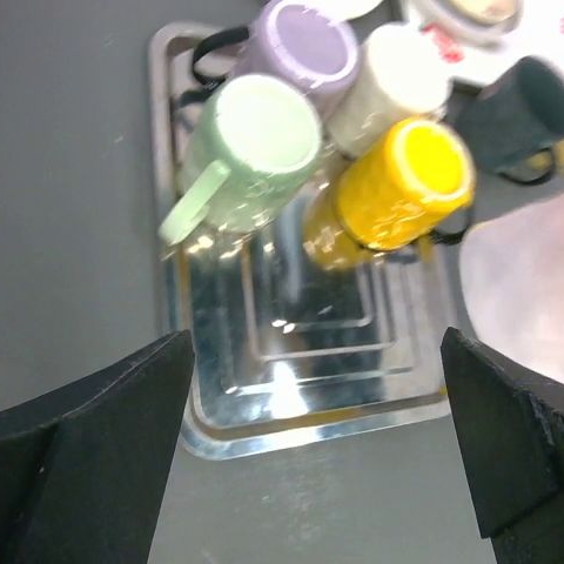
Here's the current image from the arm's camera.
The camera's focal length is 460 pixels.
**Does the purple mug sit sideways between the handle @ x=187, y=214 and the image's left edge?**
no

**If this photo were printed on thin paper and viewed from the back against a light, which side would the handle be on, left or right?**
right

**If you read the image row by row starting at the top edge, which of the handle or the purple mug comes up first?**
the purple mug

